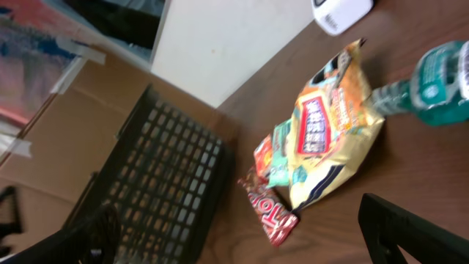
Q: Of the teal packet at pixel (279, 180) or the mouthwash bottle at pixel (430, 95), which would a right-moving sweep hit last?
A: The mouthwash bottle.
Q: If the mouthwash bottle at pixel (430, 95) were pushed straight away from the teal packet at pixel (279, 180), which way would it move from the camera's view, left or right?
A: Right.
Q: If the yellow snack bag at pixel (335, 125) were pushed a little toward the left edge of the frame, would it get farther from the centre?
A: No.
